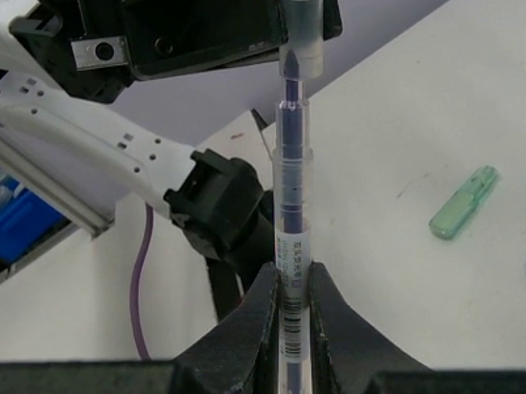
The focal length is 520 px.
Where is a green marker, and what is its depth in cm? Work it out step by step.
Location: (463, 204)
Endpoints: (436, 235), (494, 167)
Span in pixels = sqrt((494 - 436)^2 + (235 - 167)^2) = 89 px
Real span ≈ 8.7 cm
Distance = focal length * real span / span in pixels = 520 * 8.7 / 89 = 50.8 cm
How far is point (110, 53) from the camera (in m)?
0.169
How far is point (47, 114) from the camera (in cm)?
46.0
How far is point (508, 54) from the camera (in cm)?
58.5
